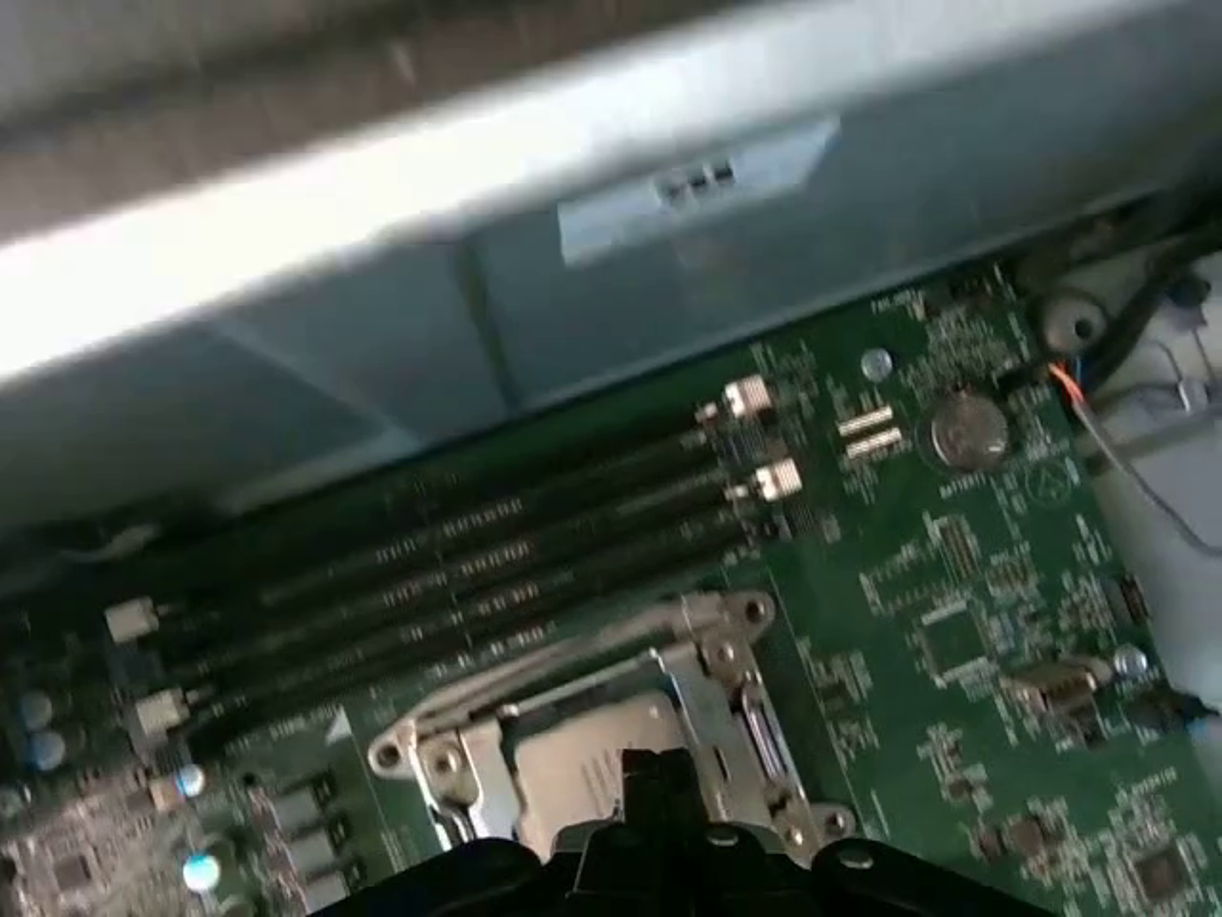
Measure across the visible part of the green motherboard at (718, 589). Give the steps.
Real size ≈ 26.4 cm
Opposite edges: (56, 591), (1138, 589)
Size in the image = sqrt((1138 - 56)^2 + (591 - 589)^2) = 1082 px
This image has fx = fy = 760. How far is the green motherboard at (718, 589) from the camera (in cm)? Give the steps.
Depth = focal length * real size / size in the image = 760 * 26.4 / 1082 = 18.5 cm
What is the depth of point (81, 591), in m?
0.17
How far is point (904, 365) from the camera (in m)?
0.20
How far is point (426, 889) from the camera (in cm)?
9.1
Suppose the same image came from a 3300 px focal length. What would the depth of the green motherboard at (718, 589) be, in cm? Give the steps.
Depth = focal length * real size / size in the image = 3300 * 26.4 / 1082 = 80.5 cm
